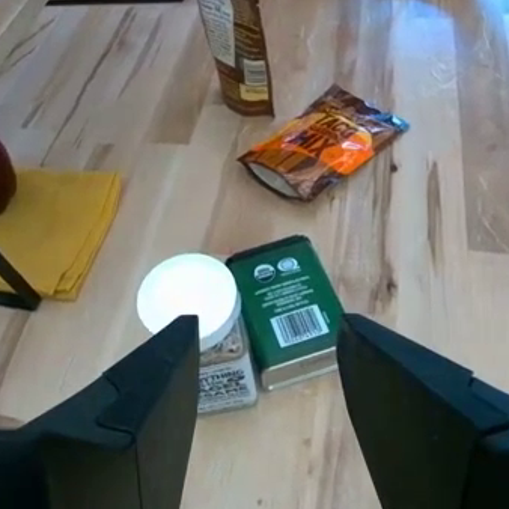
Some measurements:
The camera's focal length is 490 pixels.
### Locate the orange-brown foil packet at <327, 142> first; is the white-lidded jar on its left or right side in the image?
left

### Moving the white-lidded jar so it sits at the orange-brown foil packet: farther from the camera, or closer to the camera?
farther

### If we moved the yellow cloth at <50, 229> instead of the camera, which way sideways would it need to go to be horizontally centred in the photo?
right

### Considering only straight-line distance, is the green rectangular tin at <291, 303> more than 10 cm from the gripper's fingertips?
yes

### Will moving the gripper forward by 55 cm overshoot the yellow cloth at <50, 229> at the fingertips?
yes

